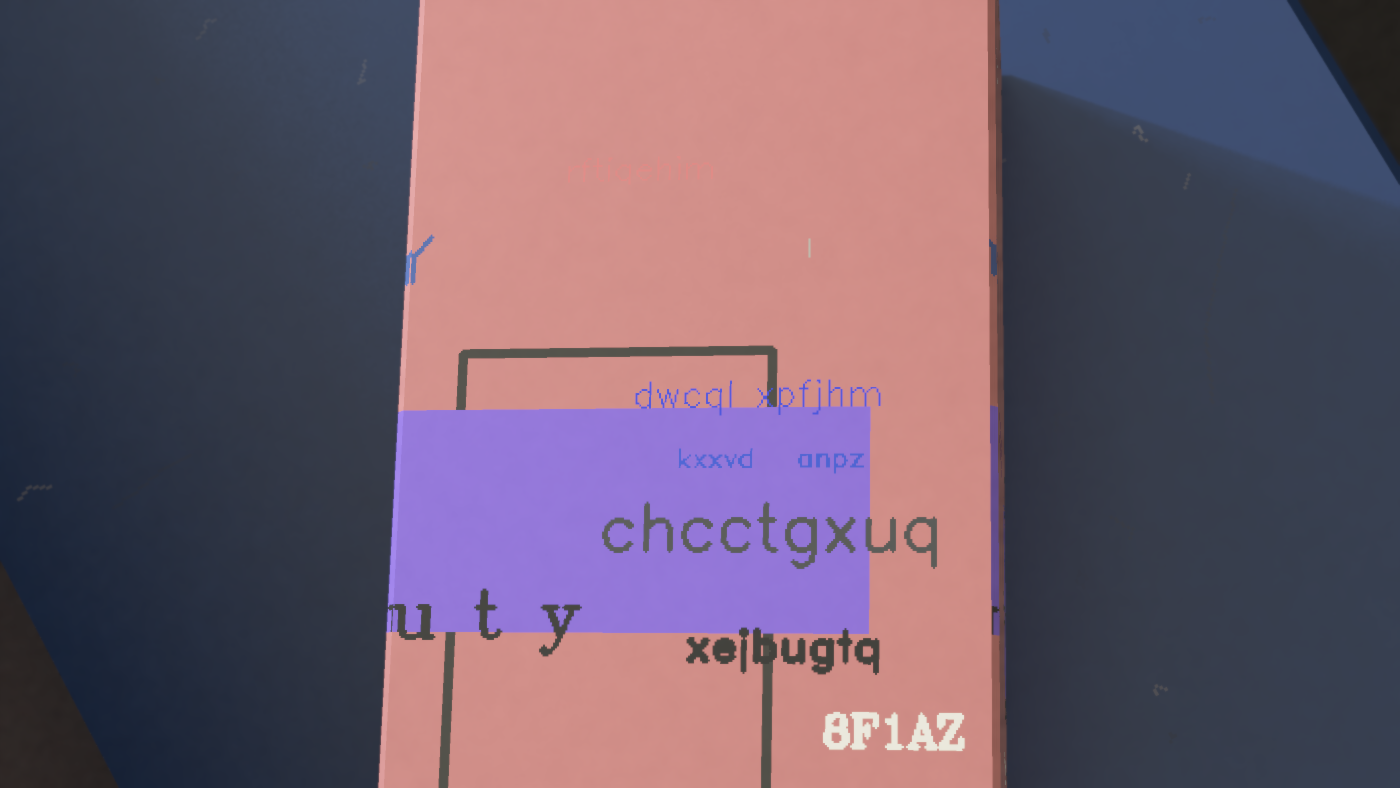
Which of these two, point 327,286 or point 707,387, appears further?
point 327,286

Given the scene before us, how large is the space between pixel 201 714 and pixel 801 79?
0.136 meters

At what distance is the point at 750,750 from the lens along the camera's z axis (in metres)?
0.238

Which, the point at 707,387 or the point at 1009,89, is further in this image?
the point at 1009,89

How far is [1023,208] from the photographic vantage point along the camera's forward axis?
1.074 ft

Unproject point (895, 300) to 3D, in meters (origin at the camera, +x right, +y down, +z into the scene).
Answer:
(0.021, -0.010, 0.247)

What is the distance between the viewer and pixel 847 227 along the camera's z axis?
24.9cm

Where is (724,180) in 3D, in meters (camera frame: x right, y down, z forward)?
(0.003, -0.023, 0.252)

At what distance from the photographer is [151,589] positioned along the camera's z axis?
33.2 centimetres

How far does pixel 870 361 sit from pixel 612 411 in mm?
28

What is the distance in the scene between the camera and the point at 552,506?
0.247 m

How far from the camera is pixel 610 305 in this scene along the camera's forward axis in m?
0.251

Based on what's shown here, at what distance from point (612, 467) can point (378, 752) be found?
0.094 meters

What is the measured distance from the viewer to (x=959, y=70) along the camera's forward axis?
25.2cm

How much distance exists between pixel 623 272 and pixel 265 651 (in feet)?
0.346

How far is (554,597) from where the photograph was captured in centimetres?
24.4

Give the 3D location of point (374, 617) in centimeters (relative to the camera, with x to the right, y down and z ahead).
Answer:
(-4.6, 3.2, 32.7)

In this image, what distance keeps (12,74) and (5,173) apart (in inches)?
0.63

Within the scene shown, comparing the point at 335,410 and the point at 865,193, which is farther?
the point at 335,410

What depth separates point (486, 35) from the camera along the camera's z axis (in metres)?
0.260

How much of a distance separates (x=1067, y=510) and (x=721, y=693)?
0.092 meters
